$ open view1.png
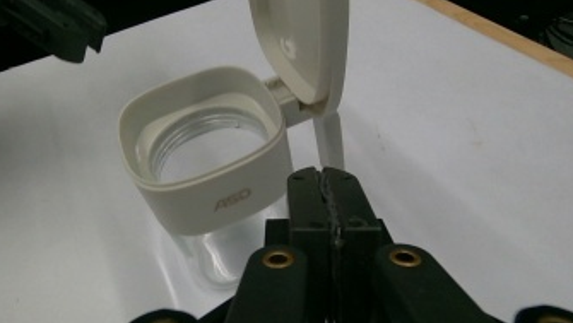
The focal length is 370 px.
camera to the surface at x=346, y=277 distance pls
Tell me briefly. The surface at x=346, y=277 sits 7.7 cm from the camera.
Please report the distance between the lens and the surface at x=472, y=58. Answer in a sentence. Along the camera's viewing axis, the surface at x=472, y=58 is 35.6 cm out.
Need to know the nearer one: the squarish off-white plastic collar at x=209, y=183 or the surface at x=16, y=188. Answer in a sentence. Comparing the squarish off-white plastic collar at x=209, y=183 and the surface at x=16, y=188, the smaller distance from the camera belongs to the squarish off-white plastic collar at x=209, y=183.
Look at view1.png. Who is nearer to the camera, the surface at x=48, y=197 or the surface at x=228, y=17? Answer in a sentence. Of the surface at x=48, y=197 and the surface at x=228, y=17, the lower depth value goes to the surface at x=48, y=197.
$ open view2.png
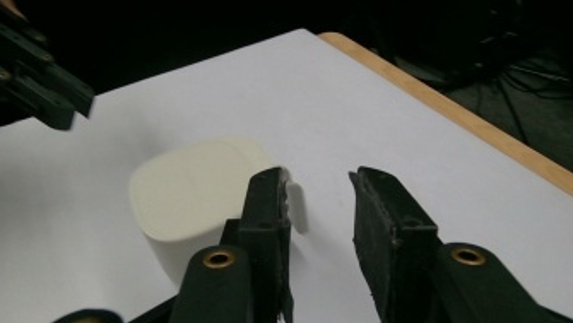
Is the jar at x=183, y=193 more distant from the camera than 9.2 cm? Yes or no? yes
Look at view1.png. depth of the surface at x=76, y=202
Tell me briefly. The surface at x=76, y=202 is at a depth of 28.1 cm.
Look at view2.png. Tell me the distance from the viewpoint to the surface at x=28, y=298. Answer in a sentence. The surface at x=28, y=298 lies at roughly 29.7 cm from the camera.
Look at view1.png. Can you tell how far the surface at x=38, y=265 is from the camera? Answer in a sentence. The surface at x=38, y=265 lies at roughly 24.8 cm from the camera.
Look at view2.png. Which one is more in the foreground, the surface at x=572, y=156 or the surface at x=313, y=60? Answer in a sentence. Measured from the camera, the closer of the surface at x=572, y=156 and the surface at x=313, y=60 is the surface at x=313, y=60.
